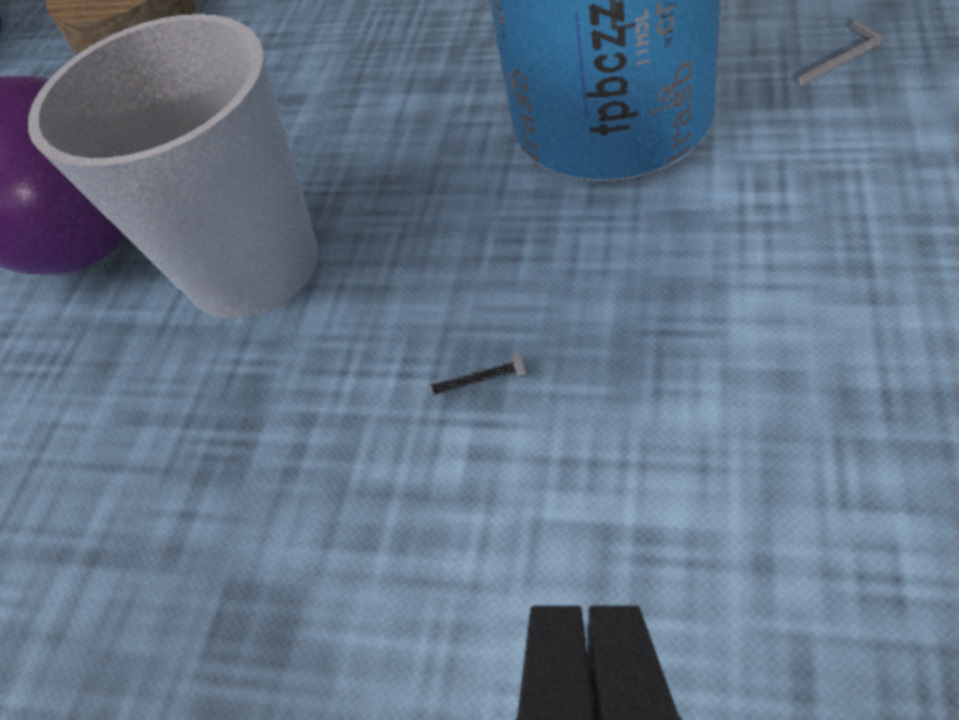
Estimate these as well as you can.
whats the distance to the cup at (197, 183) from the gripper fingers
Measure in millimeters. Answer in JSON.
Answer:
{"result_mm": 166}
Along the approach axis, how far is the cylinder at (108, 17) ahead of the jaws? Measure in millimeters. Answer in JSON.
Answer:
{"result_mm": 287}
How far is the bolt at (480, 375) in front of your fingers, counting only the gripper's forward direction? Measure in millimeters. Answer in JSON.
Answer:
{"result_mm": 120}
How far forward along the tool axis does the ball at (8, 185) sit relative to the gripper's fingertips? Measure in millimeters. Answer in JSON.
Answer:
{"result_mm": 147}
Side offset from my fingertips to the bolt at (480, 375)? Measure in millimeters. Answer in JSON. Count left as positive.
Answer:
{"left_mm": 22}
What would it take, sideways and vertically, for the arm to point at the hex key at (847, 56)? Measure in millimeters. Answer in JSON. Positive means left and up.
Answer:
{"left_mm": -111, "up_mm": 97}
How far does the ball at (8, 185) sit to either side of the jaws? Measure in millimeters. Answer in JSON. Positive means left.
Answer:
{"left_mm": 168}
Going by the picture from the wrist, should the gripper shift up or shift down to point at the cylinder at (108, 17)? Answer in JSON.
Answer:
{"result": "up"}
